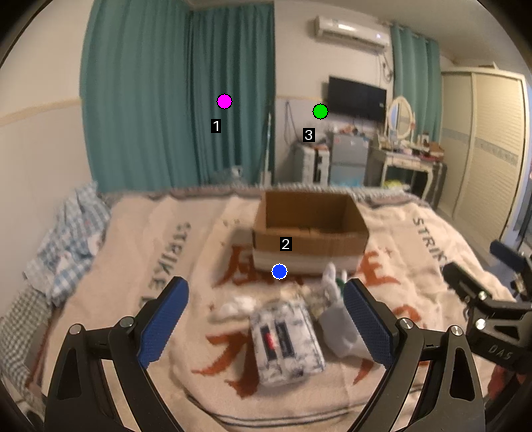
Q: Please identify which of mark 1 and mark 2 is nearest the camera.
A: mark 2
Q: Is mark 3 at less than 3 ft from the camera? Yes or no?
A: no
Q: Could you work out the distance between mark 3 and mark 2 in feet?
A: roughly 6.9 ft
